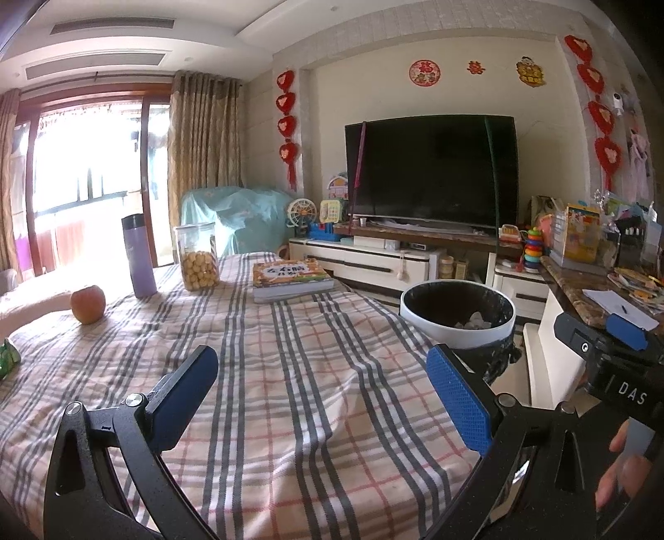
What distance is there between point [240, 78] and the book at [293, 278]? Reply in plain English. Straight-line distance, point [240, 78] to the book at [293, 278]: 3082 mm.
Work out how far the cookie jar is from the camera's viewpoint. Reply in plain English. The photo places the cookie jar at a depth of 531 mm.
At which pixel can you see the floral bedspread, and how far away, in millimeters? I can't see the floral bedspread here.
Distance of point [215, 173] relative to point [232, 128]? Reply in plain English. As the crow flies, point [232, 128] to point [215, 173] is 598 mm.
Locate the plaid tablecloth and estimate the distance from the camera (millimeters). [291, 374], 275 mm
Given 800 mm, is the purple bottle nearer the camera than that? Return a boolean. true
